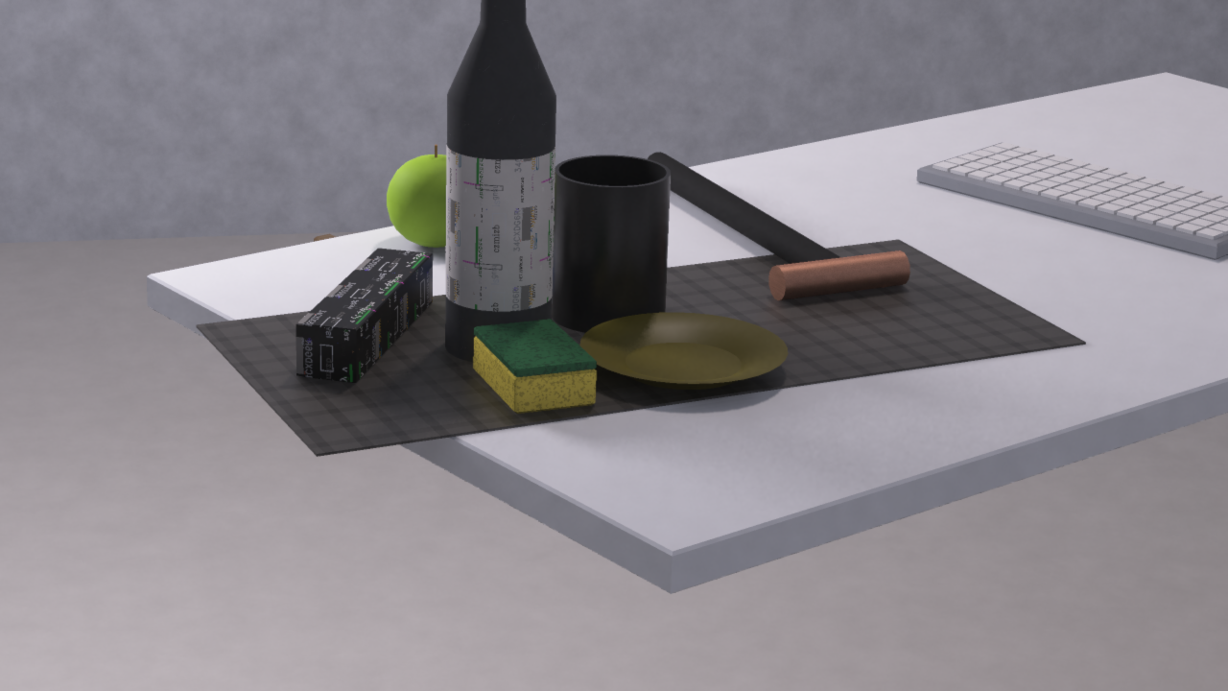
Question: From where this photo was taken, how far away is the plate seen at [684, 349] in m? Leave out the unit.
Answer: 1.87

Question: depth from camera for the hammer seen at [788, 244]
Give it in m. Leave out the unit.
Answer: 2.06

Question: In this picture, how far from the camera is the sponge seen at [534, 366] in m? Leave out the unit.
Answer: 1.74

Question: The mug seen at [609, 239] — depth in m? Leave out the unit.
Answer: 1.88

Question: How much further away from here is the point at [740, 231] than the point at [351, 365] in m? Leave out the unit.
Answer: 0.34

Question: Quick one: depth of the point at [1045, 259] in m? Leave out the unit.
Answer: 2.11

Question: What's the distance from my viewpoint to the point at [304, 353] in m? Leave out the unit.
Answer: 1.80

